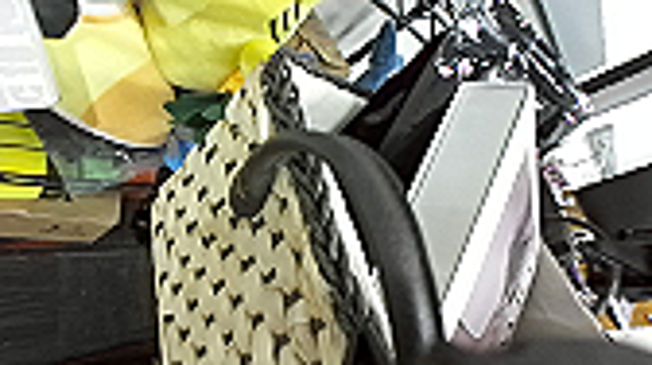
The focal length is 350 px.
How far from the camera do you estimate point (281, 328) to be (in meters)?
0.149

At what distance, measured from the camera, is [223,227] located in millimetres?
194

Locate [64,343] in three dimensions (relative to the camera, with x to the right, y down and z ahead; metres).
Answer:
(-0.779, 0.459, 1.046)

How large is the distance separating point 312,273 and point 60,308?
1.274 meters

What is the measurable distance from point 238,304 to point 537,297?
0.359 meters

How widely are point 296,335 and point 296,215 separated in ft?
0.163

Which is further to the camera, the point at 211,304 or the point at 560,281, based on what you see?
the point at 560,281

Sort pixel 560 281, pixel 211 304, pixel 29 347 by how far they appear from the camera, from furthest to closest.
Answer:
pixel 29 347, pixel 560 281, pixel 211 304

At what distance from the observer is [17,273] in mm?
1005

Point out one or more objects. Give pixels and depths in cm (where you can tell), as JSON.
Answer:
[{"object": "yellow plush", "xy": [184, 48]}, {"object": "cream woven basket", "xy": [242, 293], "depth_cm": 17.4}]

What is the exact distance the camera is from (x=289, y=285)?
0.149 m

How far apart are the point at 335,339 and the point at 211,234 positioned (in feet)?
0.341

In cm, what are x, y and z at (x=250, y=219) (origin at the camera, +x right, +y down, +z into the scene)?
(-3.6, 1.4, 17.6)

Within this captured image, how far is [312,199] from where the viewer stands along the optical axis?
0.488 feet

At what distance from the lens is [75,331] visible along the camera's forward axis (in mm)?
1077

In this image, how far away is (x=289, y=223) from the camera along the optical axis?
6.05 inches

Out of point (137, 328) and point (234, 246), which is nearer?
point (234, 246)

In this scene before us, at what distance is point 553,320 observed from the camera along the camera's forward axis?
1.234 ft
